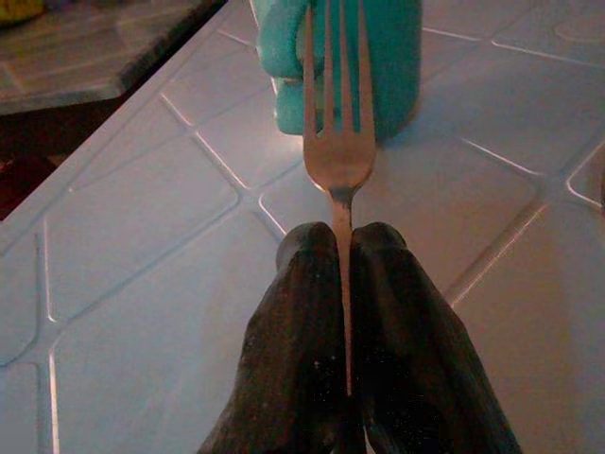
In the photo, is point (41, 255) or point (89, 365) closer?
point (89, 365)

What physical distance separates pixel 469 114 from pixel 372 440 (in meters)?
0.18

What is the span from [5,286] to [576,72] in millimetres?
307

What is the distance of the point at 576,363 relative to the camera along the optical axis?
10.2 centimetres

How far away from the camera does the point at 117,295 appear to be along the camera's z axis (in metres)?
0.15

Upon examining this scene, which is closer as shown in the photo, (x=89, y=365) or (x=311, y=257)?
(x=311, y=257)

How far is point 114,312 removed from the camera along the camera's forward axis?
5.88 inches

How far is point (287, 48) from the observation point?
137 millimetres

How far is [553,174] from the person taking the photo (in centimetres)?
15.4

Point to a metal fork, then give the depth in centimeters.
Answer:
[338, 141], 11.9 centimeters

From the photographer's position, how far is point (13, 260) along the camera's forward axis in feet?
0.61

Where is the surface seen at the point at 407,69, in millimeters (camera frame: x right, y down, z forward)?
(47, -69, 172)

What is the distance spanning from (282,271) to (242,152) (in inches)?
5.96

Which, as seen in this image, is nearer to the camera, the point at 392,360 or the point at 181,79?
the point at 392,360

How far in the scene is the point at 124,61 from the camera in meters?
0.41

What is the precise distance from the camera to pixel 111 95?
0.39 meters

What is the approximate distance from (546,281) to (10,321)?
0.20 meters

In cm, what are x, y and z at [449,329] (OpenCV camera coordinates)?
(2.4, 1.8, 6.3)
